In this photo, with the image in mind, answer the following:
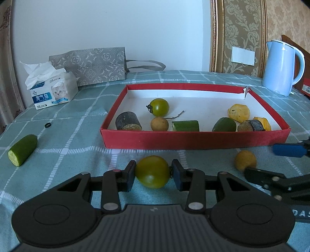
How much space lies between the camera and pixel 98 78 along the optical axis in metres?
0.44

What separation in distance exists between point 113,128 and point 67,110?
17.9 centimetres

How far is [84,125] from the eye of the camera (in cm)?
25.3

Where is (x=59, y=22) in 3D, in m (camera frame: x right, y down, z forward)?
(-0.541, -0.613, 0.525)

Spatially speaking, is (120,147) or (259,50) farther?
(259,50)

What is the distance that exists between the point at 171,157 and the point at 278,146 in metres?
0.18

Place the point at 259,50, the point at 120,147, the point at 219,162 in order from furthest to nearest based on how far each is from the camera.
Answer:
the point at 259,50 → the point at 120,147 → the point at 219,162

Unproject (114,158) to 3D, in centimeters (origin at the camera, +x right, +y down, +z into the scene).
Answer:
(-5.3, 4.0, 18.6)

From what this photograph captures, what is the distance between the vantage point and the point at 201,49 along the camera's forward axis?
0.70m

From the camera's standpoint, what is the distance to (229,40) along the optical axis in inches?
23.20

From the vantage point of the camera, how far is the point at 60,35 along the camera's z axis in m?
0.57

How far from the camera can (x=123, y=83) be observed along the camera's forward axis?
455mm

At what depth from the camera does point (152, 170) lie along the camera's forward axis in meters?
0.13

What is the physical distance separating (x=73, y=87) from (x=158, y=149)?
13.78 inches

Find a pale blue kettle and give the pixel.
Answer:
(280, 67)

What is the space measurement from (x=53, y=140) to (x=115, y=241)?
24.6 cm

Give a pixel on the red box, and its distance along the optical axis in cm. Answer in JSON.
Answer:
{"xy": [193, 138], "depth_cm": 18.1}

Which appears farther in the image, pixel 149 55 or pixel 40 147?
pixel 149 55

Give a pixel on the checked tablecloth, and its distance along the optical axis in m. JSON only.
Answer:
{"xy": [81, 139], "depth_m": 0.219}

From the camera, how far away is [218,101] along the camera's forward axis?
1.043 ft

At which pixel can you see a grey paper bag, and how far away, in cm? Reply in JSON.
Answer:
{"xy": [92, 64], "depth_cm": 43.2}

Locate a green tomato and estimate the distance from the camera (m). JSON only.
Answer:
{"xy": [152, 171], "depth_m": 0.127}

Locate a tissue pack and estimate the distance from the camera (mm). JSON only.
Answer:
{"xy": [52, 90], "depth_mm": 321}
